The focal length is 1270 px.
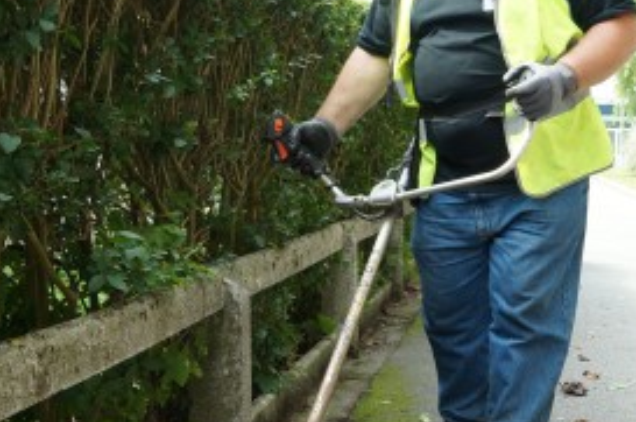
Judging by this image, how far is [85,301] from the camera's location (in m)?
3.44

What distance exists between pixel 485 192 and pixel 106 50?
4.71 feet

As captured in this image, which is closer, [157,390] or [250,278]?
[157,390]

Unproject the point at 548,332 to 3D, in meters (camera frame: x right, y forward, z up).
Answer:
(0.77, 4.19, -0.40)

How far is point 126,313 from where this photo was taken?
332cm

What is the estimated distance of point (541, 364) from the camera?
4192 millimetres

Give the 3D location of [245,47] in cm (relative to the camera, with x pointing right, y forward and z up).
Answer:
(-27, 481, 61)

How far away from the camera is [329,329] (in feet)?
21.7

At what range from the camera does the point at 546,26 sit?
4080 millimetres

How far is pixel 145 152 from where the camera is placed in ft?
13.2

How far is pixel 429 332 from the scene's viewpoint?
4586 millimetres

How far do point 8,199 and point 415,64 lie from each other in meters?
1.99

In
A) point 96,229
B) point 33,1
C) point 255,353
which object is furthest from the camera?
point 255,353

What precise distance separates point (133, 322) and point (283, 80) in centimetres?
206

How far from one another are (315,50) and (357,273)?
5.57 ft

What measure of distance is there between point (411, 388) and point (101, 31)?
318 centimetres

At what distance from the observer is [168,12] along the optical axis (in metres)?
3.95

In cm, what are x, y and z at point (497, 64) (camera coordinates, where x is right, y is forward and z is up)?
(60, 422, 49)

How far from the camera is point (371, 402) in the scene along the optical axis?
592 centimetres

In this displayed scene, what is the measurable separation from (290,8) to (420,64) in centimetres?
113

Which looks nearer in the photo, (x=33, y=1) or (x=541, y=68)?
(x=33, y=1)

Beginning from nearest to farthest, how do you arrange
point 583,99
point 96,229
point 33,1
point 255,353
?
point 33,1, point 96,229, point 583,99, point 255,353

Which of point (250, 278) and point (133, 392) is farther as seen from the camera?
point (250, 278)
